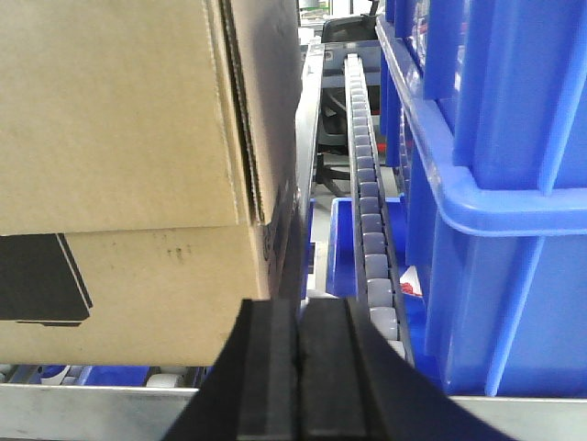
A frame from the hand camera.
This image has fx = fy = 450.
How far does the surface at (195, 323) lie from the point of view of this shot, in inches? 12.0 in
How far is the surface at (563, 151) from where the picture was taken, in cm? 20.8 cm
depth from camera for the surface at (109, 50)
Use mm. 199 mm
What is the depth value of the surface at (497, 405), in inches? 11.8 in
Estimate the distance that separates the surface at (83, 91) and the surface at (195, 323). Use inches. 6.5 in
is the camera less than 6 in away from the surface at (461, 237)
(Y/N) N
